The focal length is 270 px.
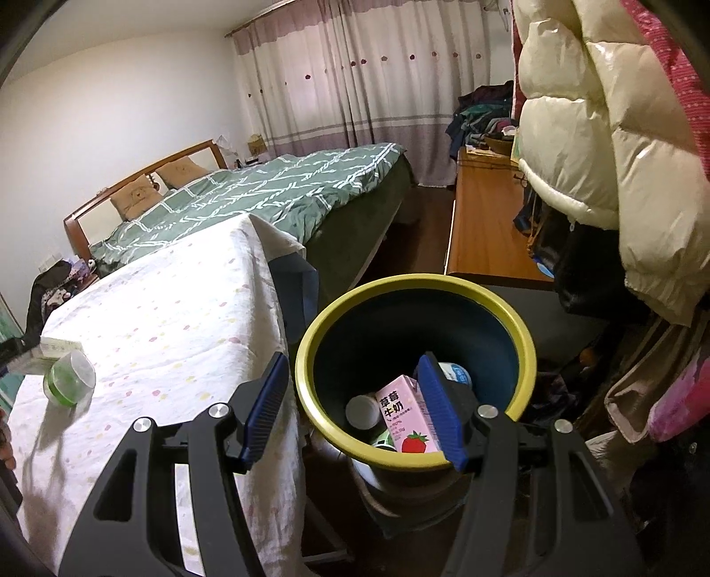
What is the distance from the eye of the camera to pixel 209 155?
250.2 cm

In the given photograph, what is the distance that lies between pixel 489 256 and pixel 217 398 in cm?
58.2

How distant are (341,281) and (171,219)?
53.79 inches

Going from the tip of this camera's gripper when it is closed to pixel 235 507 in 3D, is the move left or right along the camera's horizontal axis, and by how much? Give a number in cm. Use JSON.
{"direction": "left", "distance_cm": 2.8}

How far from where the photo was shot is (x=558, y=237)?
0.426m

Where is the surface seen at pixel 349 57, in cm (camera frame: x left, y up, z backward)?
(3.9, 241.9, -207.4)

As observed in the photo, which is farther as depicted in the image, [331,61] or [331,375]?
[331,61]

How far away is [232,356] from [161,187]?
106.82 inches

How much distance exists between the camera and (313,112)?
2.600 m

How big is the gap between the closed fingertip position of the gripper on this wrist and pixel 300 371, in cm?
13.4

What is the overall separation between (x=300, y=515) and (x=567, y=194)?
0.396 metres

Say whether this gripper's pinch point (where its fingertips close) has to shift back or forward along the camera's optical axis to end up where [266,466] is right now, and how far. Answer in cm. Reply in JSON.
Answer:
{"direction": "forward", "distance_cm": 3.6}

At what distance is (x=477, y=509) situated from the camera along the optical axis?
40mm

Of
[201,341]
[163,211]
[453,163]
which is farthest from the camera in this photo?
[453,163]

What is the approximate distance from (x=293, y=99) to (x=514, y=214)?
2.966 meters

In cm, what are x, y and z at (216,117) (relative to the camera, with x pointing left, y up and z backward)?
(164.7, 208.9, -251.7)

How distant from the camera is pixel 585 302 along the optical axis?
0.874 feet

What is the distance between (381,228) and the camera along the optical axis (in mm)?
1458

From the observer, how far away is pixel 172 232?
4.074ft

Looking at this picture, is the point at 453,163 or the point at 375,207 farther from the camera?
the point at 453,163

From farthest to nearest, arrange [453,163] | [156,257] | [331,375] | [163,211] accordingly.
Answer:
[453,163], [163,211], [156,257], [331,375]

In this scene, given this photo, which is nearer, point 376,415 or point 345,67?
point 376,415

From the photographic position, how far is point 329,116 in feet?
8.485

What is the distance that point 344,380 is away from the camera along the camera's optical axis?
336mm

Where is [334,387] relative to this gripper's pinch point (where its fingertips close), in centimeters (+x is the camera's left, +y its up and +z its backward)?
(2.3, -8.1, -18.6)

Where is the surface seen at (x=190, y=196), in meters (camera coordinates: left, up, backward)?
(1.378, 0.794, -1.926)

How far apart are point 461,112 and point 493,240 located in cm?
165.4
